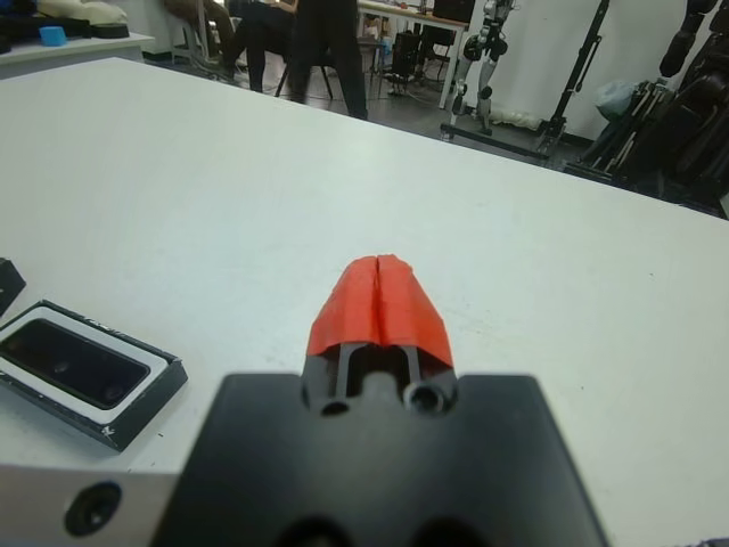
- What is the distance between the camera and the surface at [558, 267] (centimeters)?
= 35.6
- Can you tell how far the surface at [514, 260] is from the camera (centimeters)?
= 35.5
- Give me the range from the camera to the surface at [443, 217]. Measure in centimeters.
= 40.2
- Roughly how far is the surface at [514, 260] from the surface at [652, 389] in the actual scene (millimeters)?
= 161
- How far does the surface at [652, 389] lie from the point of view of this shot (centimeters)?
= 25.2
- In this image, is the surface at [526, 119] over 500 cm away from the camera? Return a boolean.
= false
